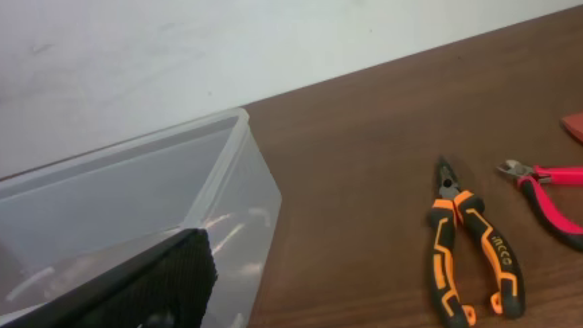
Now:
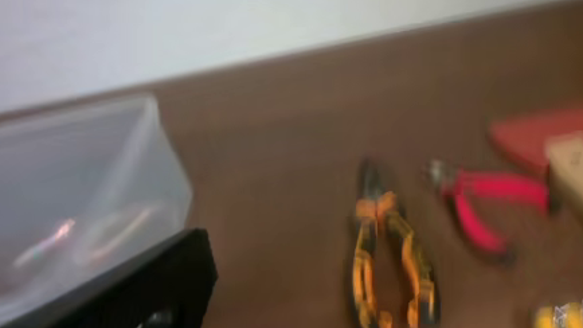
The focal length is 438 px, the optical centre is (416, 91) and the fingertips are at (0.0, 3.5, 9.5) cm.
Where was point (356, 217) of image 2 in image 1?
[434, 213]
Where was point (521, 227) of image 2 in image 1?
out of view
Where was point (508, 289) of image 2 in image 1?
out of view
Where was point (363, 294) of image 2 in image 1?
[446, 287]
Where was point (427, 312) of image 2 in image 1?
[511, 300]
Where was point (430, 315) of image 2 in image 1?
[514, 302]
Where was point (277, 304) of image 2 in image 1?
[362, 298]
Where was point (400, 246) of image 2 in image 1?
[480, 238]
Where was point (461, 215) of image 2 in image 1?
[541, 207]
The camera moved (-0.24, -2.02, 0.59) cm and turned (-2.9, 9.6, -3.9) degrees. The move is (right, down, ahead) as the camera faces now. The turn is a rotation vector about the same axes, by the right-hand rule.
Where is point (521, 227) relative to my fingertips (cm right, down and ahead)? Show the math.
In image 1: out of view, so can't triangulate
Depth by eye ≈ 31.3 cm
Right of the camera = (x - centre x) * depth / focal length = (521 - 416) * 31.3 / 438 = 7.5 cm
Down from the camera = (y - centre y) * depth / focal length = (227 - 91) * 31.3 / 438 = 9.7 cm
From the fingertips = (right, down, depth) - fingertips = (7.5, 9.7, 31.3) - (0.0, 3.5, 9.5) = (7.5, 6.2, 21.8) cm
Would the fingertips close on that exact spot? no
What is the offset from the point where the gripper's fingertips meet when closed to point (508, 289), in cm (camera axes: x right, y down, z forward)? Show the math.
In image 1: out of view, so can't triangulate
Depth by eye ≈ 27.5 cm
Right of the camera ≈ 5.8 cm
Down from the camera ≈ 12.6 cm
From the fingertips = (right, down, depth) - fingertips = (5.8, 12.6, 27.5) - (0.0, 3.5, 9.5) = (5.8, 9.1, 18.0) cm
Would the fingertips close on that exact spot? no
